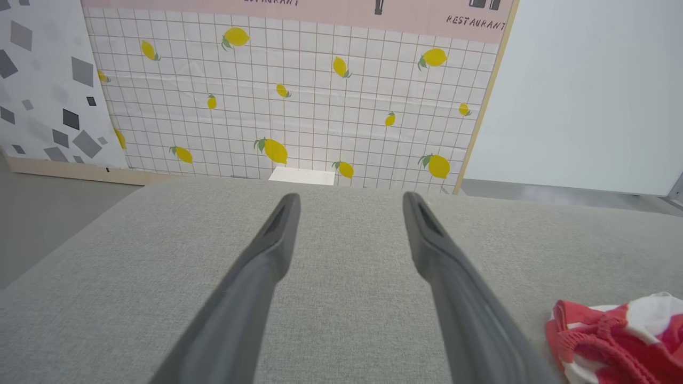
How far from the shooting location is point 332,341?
0.202 meters

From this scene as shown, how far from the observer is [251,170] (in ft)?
3.131

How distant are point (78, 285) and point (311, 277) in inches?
8.69

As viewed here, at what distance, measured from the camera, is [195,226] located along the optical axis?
0.315 m

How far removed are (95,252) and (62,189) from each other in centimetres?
106.7

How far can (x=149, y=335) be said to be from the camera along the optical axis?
0.197m

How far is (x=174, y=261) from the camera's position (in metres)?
0.263

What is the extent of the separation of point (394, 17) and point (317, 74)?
266mm

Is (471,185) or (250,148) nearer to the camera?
(250,148)

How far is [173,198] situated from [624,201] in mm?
1769

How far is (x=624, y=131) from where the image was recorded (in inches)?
39.61

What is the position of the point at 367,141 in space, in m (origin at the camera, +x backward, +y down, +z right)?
(-0.885, -0.136, 0.090)

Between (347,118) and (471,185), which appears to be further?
(471,185)

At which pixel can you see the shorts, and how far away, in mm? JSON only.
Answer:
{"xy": [624, 336], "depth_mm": 171}

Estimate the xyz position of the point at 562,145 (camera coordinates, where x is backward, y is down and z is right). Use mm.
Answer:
(-1046, -146, 914)

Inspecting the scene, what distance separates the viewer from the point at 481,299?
63 mm

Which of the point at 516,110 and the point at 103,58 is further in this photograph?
the point at 516,110

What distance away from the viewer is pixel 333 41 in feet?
2.451
